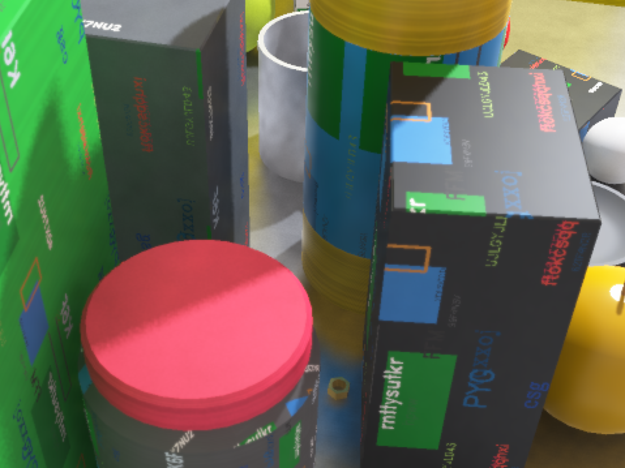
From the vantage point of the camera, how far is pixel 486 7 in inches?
15.36

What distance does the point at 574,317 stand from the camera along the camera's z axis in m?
0.410

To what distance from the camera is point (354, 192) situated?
1.470 ft

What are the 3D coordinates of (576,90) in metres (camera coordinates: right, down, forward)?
(0.166, -0.090, 0.609)

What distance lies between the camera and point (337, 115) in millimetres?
428

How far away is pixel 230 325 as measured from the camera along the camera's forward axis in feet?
1.004

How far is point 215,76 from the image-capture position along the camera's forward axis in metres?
0.403

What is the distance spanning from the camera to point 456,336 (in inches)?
13.66

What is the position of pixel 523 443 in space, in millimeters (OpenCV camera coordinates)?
(86, 85, 387)

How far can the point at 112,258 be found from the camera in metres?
0.379

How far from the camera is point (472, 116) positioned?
13.76 inches
